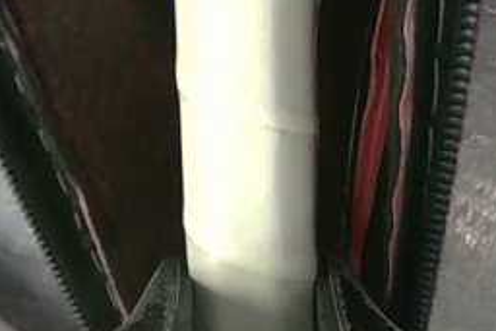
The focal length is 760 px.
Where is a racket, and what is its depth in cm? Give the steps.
Position in the image: (247, 128)
Opposite edges: (182, 168), (314, 164)
Span in the image = √((314 - 182)² + (168 - 164)²) = 132 px
Real span ≈ 2.2 cm
Distance from the camera = focal length × real span / span in the image = 760 × 2.2 / 132 = 12.7 cm
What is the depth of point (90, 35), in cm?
14.7
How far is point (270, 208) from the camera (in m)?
0.127
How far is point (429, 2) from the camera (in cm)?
11.3
